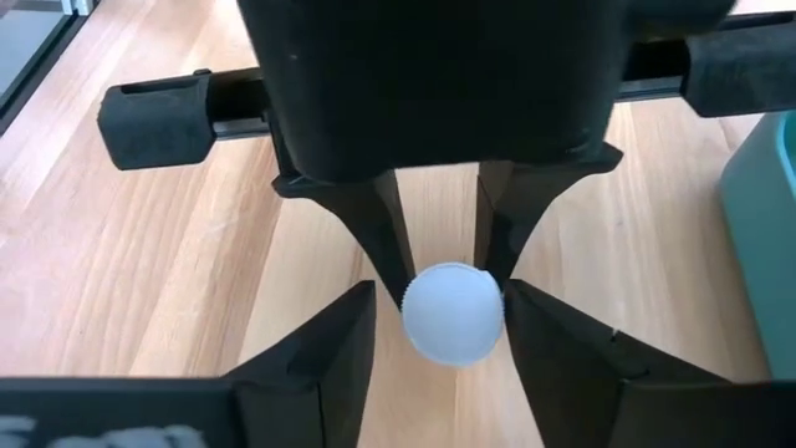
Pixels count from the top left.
Would you say the teal bin at (759, 179) is less than 0.08 meters from the gripper's fingertips? Answer yes or no.
Answer:
no
How far apart are the fingertips and the white cap at (452, 306)?
Answer:
0.009 meters
